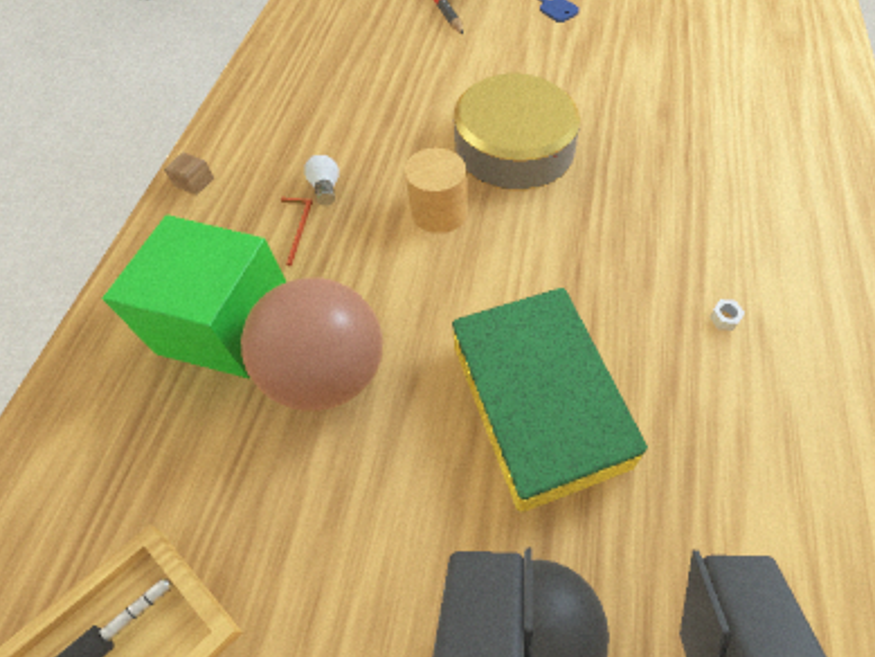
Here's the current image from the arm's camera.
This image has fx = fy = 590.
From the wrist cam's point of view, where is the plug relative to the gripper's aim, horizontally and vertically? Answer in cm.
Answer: 19.2 cm to the left, 12.2 cm down
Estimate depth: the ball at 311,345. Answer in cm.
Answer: approx. 26.5 cm
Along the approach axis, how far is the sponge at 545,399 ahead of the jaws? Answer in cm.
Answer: approx. 17.5 cm
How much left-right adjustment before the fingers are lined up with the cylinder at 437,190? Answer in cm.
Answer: 6.8 cm to the left
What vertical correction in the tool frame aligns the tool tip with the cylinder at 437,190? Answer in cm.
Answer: 3.4 cm up
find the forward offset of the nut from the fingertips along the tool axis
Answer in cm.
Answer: approx. 25.4 cm
